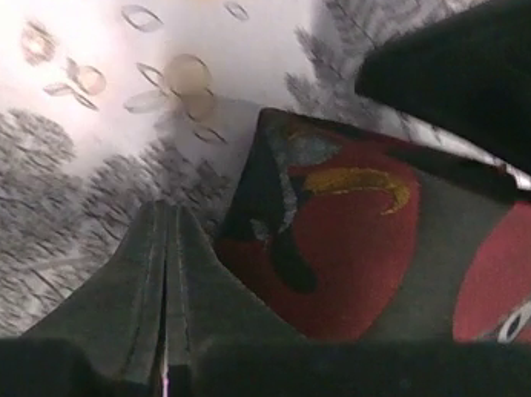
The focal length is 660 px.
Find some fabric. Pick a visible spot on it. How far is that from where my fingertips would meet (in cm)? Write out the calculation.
Where the fingertips would meet: at (170, 217), depth ≈ 14.9 cm
Fabric: at (332, 242), depth ≈ 12.9 cm
Forward = object depth - fingertip depth = 12.9 - 14.9 = -2.0 cm
Right of the fingertips ≈ 3.2 cm
Down from the fingertips ≈ 0.3 cm
Total distance = √(forward² + right² + down²) = √((-2.0)² + 3.2² + 0.3²) = 3.8 cm
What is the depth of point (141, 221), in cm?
13.2
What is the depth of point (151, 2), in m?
0.145
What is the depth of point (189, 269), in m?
0.103
